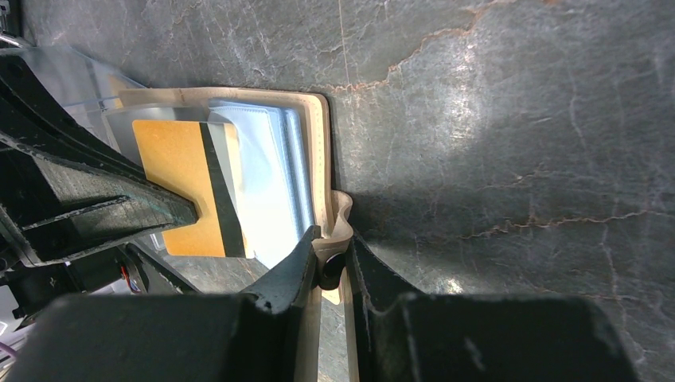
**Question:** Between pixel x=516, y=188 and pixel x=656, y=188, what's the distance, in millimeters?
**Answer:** That's roughly 29 millimeters.

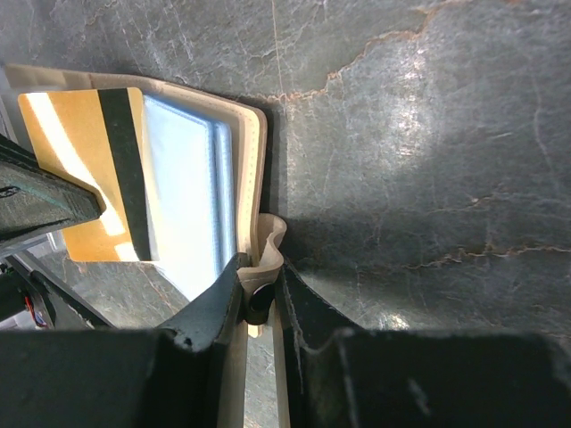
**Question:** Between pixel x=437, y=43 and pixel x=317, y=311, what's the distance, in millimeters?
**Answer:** That's roughly 66 millimeters.

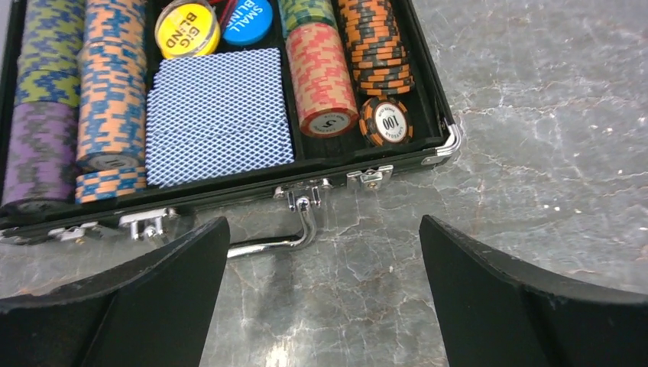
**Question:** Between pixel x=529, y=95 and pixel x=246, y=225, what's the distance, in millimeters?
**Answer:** That's roughly 232 millimeters.

